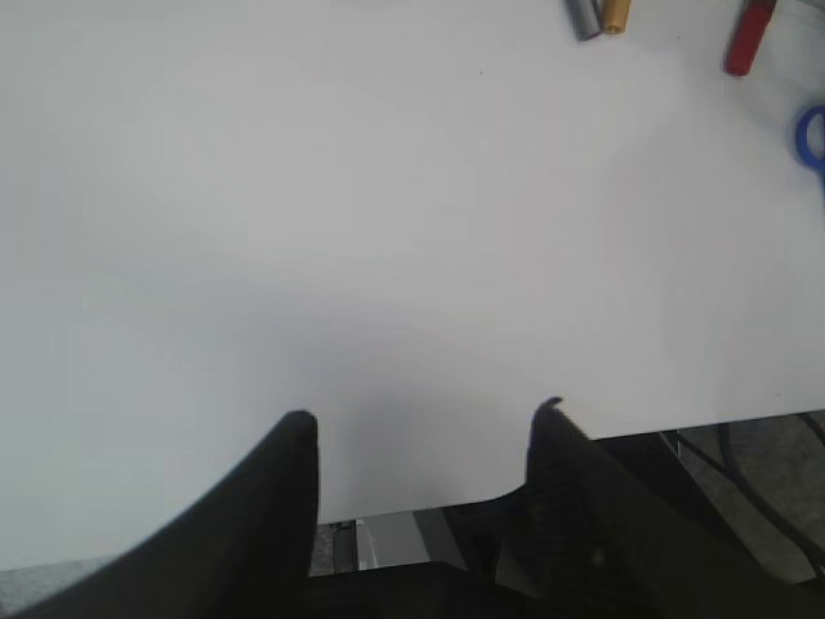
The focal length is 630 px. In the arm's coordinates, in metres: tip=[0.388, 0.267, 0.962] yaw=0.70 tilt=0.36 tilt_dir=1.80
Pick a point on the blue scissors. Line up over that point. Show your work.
Blue scissors: pixel (808, 157)
Spot straight below the gripper: (351, 332)
Offset right in the image ≈ 0.252 m
Offset up in the image ≈ 0.094 m
Image right, in the arm's axes = (cos(yaw), sin(yaw)) = (cos(0.70), sin(0.70)) = (0.765, 0.644)
Image up, in the arm's axes = (-sin(yaw), cos(yaw)) = (-0.644, 0.765)
Move = offset right × image right + offset up × image up = 0.252 × (0.765, 0.644) + 0.094 × (-0.644, 0.765) = (0.132, 0.234) m
Target = tip + move = (0.388, 0.267) + (0.132, 0.234) = (0.520, 0.501) m
Length of the move = √(0.132² + 0.234²) = 0.269 m
Lined up before the move (within 0.02 m)? 0.269 ≥ 0.02, so no
